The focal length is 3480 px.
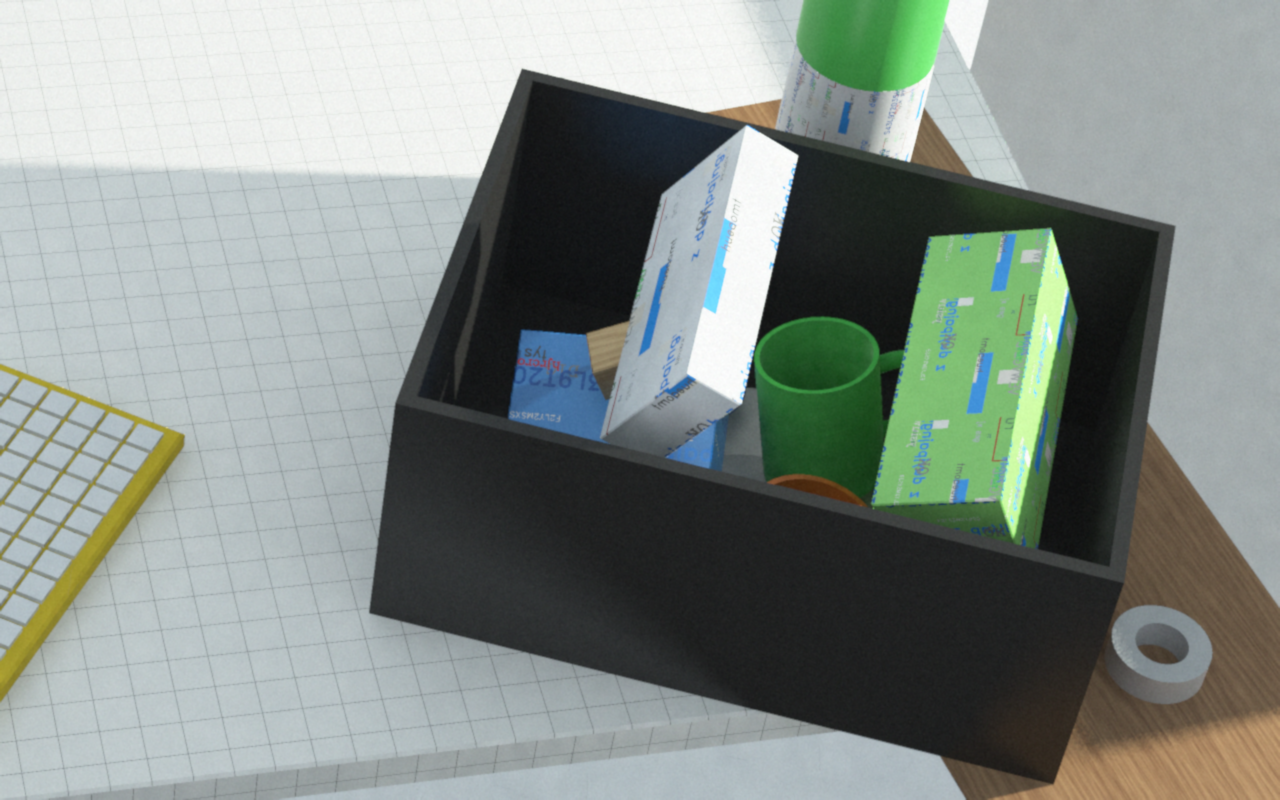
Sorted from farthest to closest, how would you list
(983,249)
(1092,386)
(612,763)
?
(612,763) > (1092,386) > (983,249)

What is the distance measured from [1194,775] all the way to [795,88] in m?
0.50

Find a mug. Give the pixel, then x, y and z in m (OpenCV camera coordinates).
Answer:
[822, 402], at (0.104, 0.001, 1.988)

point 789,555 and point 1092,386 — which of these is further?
point 1092,386

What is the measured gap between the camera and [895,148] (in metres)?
2.18

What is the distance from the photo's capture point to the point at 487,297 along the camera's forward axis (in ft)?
6.95

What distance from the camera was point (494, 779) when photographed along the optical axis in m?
3.13

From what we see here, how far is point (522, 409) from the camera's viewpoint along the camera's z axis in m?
1.99

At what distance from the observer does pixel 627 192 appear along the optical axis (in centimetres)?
211.6

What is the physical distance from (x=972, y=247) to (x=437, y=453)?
0.35 m

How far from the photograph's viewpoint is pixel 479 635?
1.98m

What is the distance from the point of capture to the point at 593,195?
83.59 inches

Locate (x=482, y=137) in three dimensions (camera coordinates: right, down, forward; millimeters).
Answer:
(-104, -173, 2293)

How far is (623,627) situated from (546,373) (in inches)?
6.26

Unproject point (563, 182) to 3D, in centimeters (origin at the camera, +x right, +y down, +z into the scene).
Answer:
(-4.7, -13.3, 212.1)

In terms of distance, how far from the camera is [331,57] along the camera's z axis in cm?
233.0

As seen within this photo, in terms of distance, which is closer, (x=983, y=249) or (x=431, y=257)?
(x=983, y=249)

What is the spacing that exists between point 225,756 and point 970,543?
421mm
